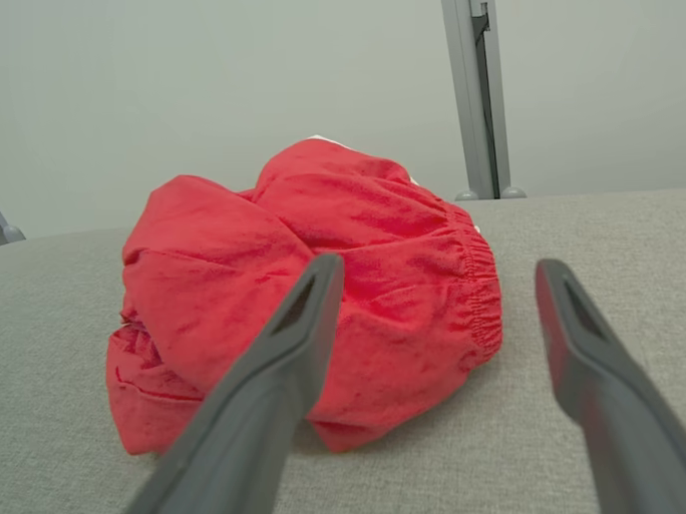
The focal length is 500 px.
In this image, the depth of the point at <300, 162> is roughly 27.2 cm.
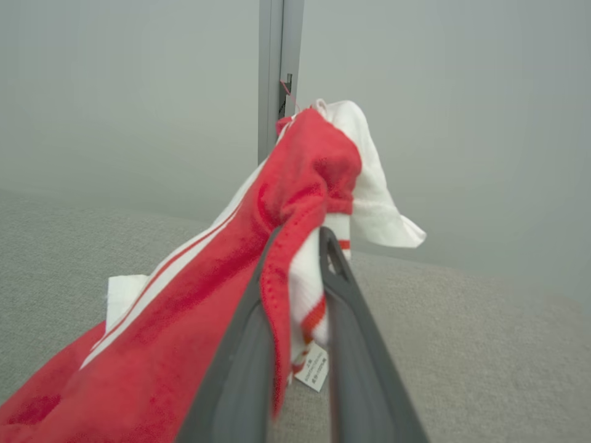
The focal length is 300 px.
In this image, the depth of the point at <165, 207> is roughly 67.7 cm.
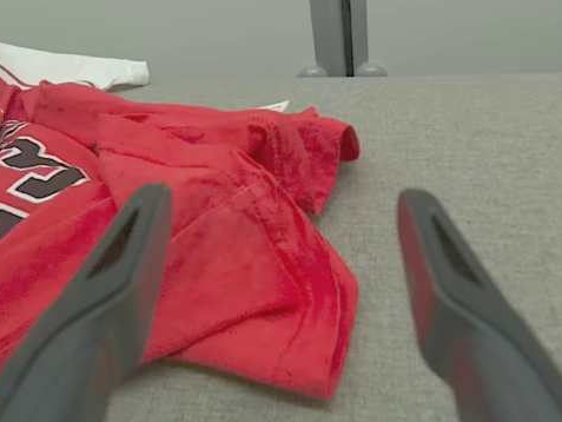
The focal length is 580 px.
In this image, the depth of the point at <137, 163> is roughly 22.7 cm.
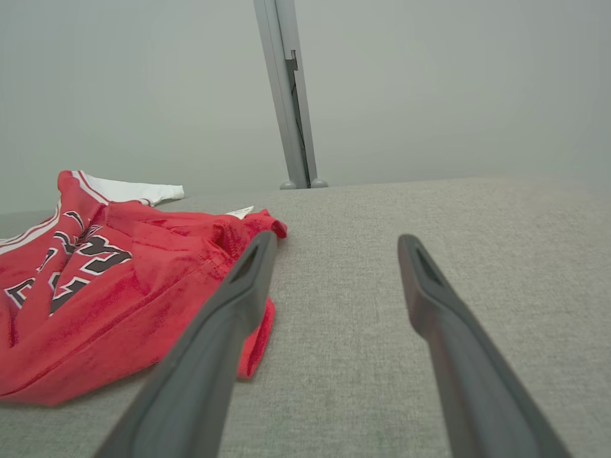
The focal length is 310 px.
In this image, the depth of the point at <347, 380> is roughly 17.0 cm.
